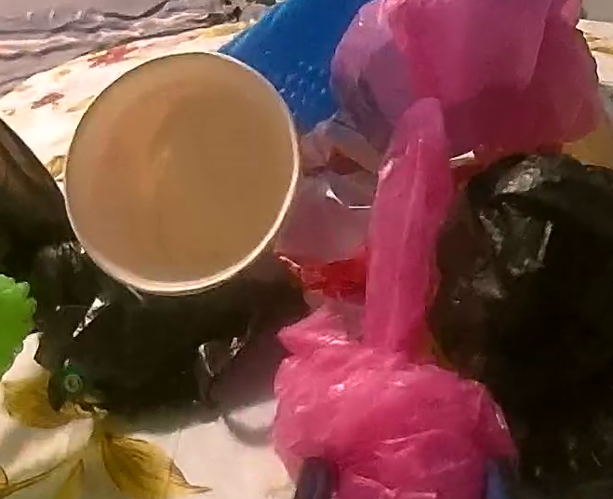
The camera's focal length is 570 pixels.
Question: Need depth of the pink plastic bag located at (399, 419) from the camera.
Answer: The pink plastic bag located at (399, 419) sits about 4.1 in away.

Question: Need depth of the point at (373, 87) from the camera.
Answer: The point at (373, 87) sits about 5.7 in away.

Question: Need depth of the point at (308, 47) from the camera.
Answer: The point at (308, 47) sits about 6.5 in away.

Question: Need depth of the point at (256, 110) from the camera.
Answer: The point at (256, 110) sits about 6.3 in away.

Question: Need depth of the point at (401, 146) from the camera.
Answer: The point at (401, 146) sits about 5.1 in away.

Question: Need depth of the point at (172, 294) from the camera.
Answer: The point at (172, 294) sits about 6.2 in away.

